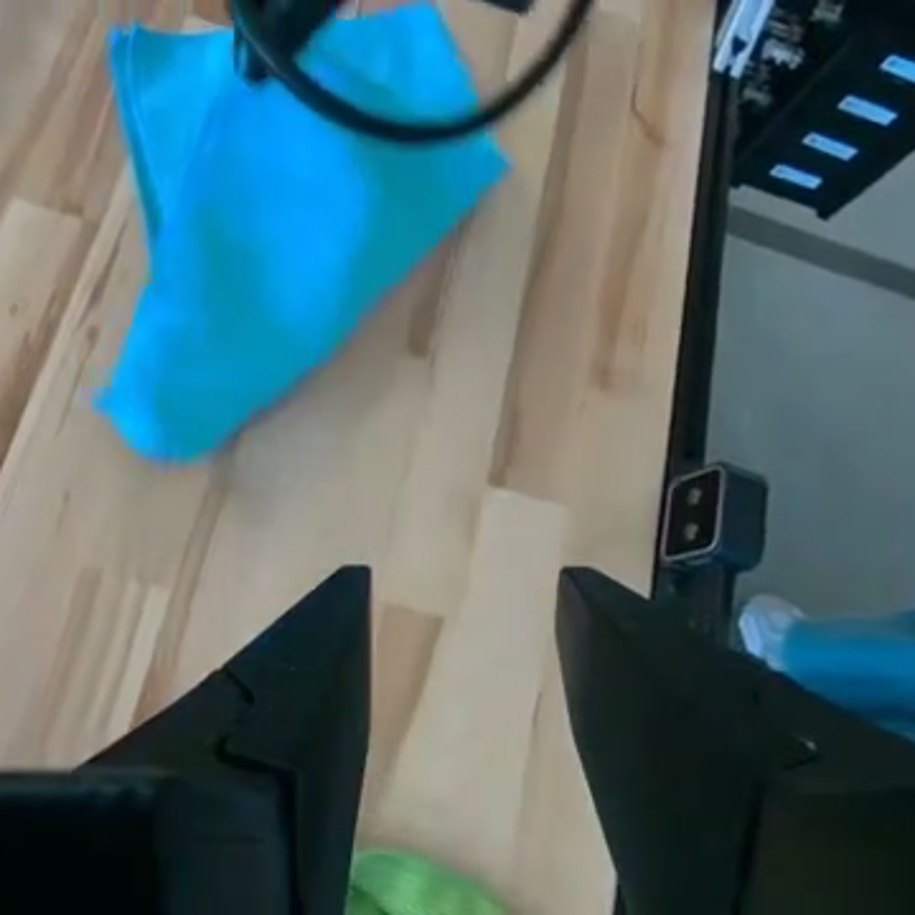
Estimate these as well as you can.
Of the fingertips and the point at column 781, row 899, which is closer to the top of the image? The fingertips are closer to the top edge than the point at column 781, row 899.
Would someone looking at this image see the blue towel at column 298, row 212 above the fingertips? Yes.
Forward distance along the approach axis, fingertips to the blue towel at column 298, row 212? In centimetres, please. 31.1 cm along the approach axis.
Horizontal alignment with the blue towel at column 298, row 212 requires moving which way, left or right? Left, that's it.
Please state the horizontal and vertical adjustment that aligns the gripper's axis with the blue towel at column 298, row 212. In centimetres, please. Move the gripper 6.0 cm left and 3.5 cm up.
